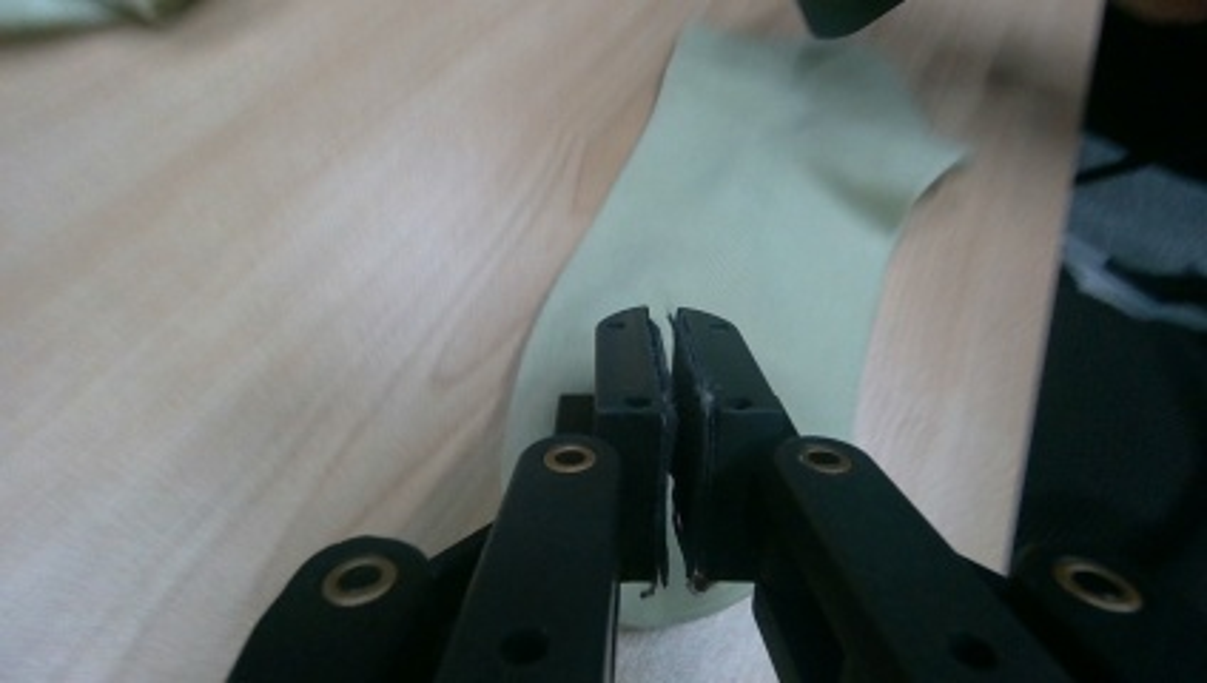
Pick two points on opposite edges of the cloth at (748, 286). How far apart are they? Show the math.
Physical size ≈ 7.6 cm
Endpoints: (592, 225), (868, 334)
Size in the image = √((868 − 592)² + (334 − 225)²) = 297 px
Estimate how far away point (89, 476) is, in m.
0.107
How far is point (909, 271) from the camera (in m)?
0.172
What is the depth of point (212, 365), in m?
0.121
